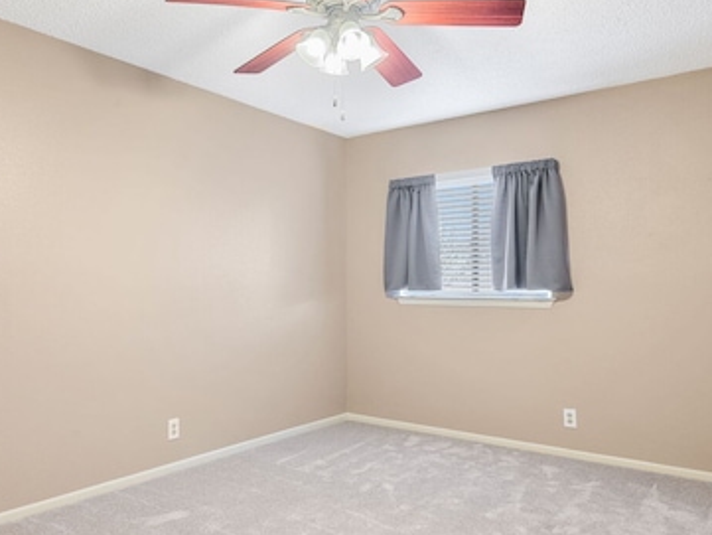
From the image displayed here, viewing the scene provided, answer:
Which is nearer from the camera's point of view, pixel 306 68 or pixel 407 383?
pixel 306 68

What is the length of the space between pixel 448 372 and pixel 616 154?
74.3 inches

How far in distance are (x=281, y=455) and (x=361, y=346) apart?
4.35 feet

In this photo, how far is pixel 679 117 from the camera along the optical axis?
12.2 ft

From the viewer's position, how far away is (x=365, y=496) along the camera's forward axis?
3.19 meters

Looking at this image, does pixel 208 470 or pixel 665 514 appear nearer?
pixel 665 514

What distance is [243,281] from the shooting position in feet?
13.6

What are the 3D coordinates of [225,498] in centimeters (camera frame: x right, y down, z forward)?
(-71, 124, 312)

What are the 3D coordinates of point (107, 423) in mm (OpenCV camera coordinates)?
(-1405, 880, 3233)

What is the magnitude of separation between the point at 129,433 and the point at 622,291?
10.4ft

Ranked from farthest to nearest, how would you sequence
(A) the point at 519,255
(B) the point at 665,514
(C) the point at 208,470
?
(A) the point at 519,255 > (C) the point at 208,470 > (B) the point at 665,514

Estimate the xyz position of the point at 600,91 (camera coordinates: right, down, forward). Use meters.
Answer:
(1.57, -1.13, 3.98)

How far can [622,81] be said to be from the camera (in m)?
3.85

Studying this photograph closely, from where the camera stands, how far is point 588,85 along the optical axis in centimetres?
390

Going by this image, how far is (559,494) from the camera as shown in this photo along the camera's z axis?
3.27 m

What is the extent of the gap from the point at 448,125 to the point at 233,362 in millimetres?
2382

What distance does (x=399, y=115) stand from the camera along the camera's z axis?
175 inches

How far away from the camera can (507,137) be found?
433 cm

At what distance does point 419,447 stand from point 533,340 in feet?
3.58

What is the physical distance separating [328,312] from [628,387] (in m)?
2.24

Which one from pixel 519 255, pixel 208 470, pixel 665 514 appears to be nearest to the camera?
pixel 665 514

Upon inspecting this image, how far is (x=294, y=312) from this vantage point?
457 cm

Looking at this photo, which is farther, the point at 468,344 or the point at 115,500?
the point at 468,344
